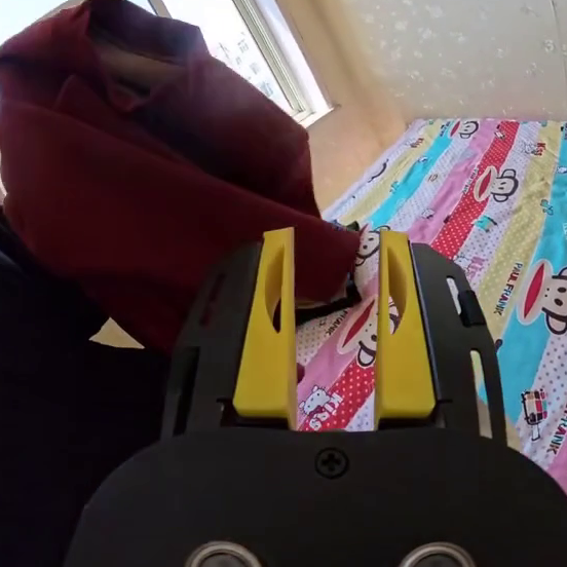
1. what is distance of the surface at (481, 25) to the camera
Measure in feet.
2.5
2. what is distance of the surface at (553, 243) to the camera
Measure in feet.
2.0
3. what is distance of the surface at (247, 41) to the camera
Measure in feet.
4.9
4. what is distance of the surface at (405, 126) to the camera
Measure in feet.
5.4
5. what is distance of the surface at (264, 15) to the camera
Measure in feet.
4.3
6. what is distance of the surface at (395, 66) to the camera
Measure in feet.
4.3
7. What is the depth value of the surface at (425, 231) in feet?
3.1
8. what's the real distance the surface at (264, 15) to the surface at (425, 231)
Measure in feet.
5.5
